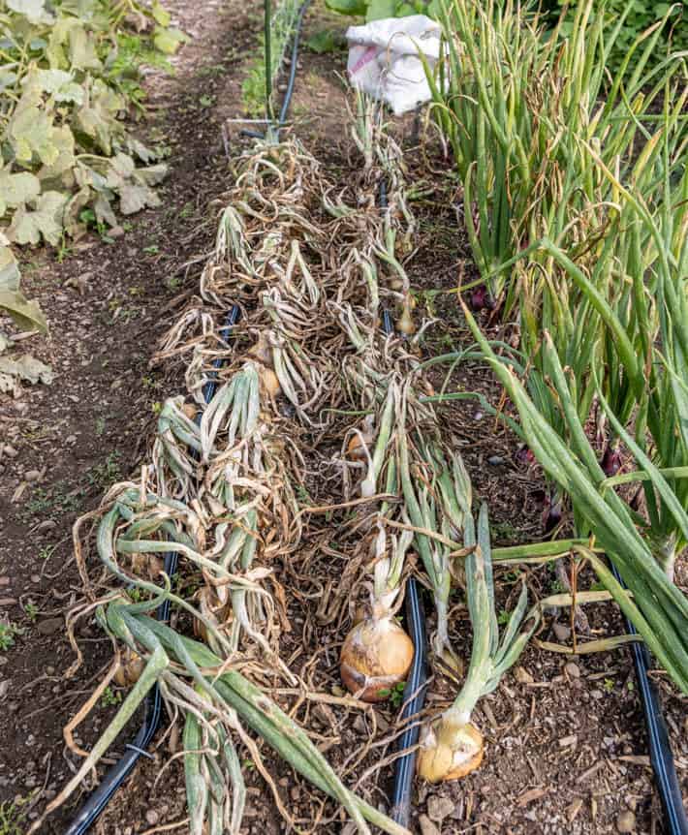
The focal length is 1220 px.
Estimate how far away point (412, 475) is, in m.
1.777
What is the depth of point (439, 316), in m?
2.302
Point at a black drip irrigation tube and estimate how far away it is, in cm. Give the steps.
Location: (414, 674)
Opposite edges: (380, 185), (409, 819)
Apparent span = √((409 - 380)² + (819 - 185)²) = 635 px
Actual span ≈ 83.7 cm
Depth = focal length × actual span / apparent span = 1220 × 83.7 / 635 = 160.8 cm
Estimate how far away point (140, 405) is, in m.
2.176
